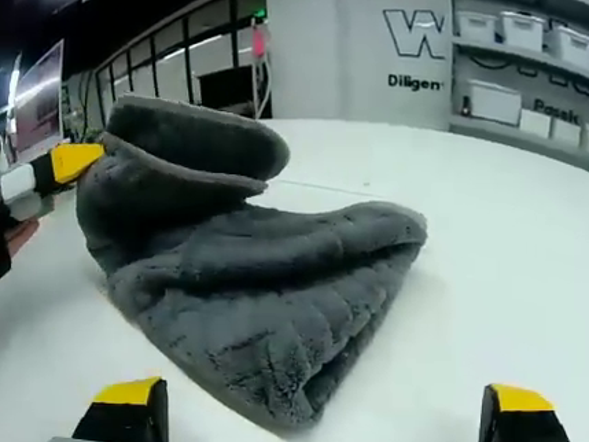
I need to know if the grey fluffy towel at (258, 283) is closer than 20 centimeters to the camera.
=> Yes.
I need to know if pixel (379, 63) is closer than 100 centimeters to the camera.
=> No.
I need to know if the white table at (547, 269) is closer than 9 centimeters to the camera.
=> No.
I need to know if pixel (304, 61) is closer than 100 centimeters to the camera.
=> No.
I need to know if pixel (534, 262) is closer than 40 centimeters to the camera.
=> Yes.
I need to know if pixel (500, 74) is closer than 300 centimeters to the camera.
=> Yes.
